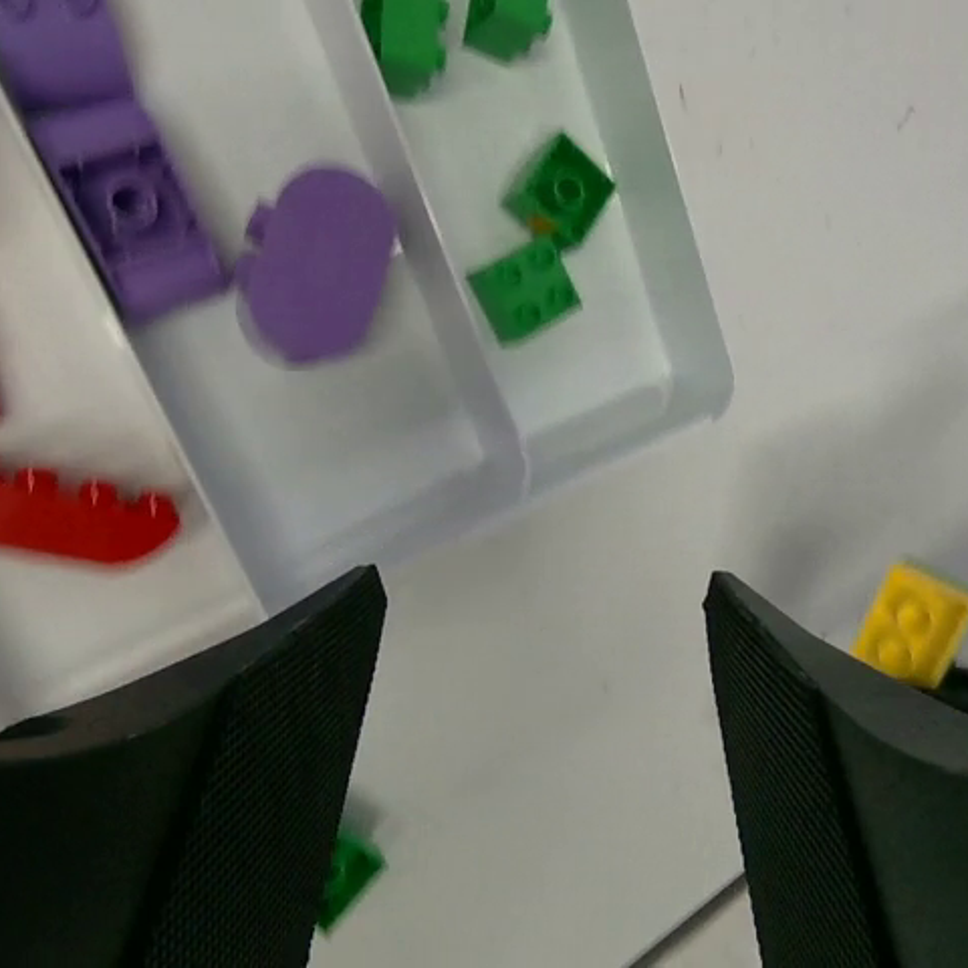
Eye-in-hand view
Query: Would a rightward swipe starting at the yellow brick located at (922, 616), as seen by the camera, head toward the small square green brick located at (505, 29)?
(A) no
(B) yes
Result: (A)
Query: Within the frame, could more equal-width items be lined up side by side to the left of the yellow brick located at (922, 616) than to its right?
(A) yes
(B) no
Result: (A)
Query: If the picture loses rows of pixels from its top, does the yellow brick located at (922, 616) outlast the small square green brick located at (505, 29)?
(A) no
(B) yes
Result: (B)
